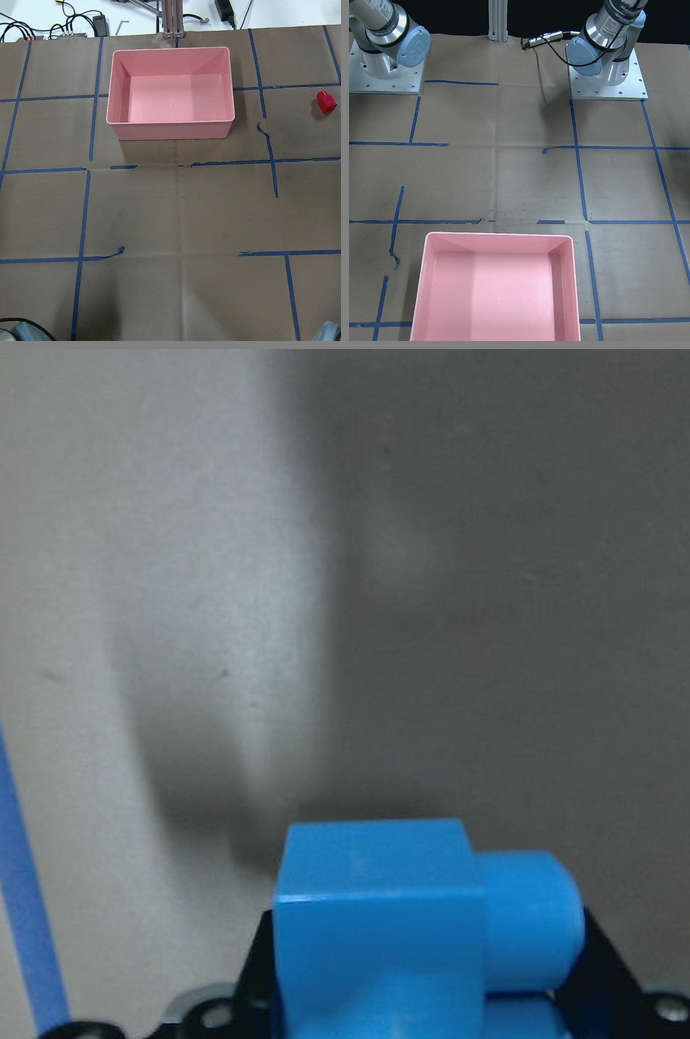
(1) depth of the spot at (124,383) relative to the blue block at (373,917), how much more
Measure in cm. A rough figure will do.
Solution: 2 cm
(2) What depth does the camera see the spot at (689,427) at (cm)? A rough figure will do.
Solution: 13 cm
(3) At what distance from the camera does the spot at (244,940) appear (cm)? A rough figure will do.
Solution: 16 cm
(4) The spot at (332,680) vs the spot at (267,985): how much deeper into the scene is the first (cm)? A rough figure will do.
Solution: 3 cm
(5) Camera-to-spot at (449,474) range (cm)? A rough figure will do.
Solution: 13 cm
(6) In this picture, how far from the camera is the spot at (304,746) (cm)? A rough figure will do.
Solution: 15 cm
